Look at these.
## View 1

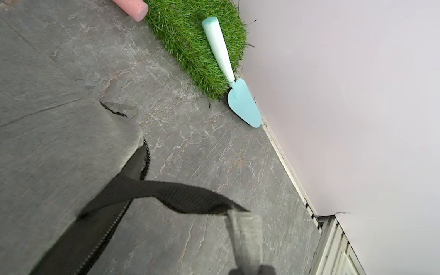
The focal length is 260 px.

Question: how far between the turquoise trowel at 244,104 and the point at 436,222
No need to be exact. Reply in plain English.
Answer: roughly 44 cm

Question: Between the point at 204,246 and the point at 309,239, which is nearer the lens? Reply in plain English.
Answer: the point at 204,246

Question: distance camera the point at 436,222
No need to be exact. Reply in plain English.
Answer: About 48 cm.

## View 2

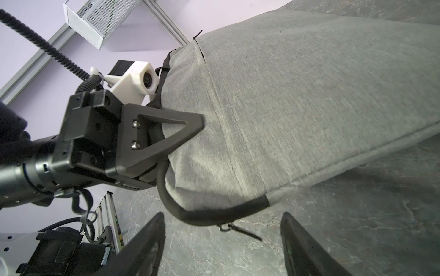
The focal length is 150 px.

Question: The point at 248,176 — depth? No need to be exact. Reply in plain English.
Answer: Estimated at 10 cm.

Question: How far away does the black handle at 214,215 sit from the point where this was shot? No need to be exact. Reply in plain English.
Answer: Somewhere near 10 cm.

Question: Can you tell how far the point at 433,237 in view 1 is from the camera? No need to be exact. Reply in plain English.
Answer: Close to 50 cm.

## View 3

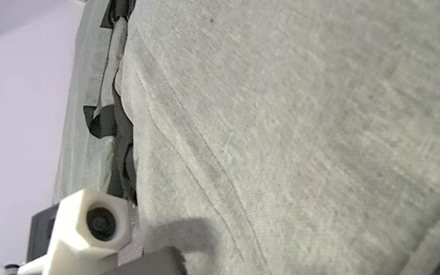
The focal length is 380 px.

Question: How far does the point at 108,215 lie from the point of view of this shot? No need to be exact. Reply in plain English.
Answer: The camera is 20 cm from the point at 108,215.

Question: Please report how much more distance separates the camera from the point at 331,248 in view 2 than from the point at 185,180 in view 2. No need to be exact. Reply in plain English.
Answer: By about 2 cm.

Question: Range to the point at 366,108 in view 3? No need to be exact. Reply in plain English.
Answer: Looks like 8 cm.

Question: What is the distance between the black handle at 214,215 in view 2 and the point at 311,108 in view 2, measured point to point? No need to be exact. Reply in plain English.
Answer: About 10 cm apart.

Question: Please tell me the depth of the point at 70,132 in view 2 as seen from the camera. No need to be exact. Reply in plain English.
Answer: About 11 cm.

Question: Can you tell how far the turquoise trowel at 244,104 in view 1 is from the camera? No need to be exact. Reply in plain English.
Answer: 48 cm.

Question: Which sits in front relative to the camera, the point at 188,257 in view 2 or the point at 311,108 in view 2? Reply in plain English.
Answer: Closer: the point at 311,108 in view 2

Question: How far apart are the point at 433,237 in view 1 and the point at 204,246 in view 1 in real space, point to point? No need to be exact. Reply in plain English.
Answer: Just about 49 cm.

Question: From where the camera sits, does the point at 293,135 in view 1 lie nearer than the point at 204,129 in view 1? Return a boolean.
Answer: false

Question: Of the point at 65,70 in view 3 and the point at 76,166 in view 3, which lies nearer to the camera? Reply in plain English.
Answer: The point at 76,166 in view 3, by the look of it.

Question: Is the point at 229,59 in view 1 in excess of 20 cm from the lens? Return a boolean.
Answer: true

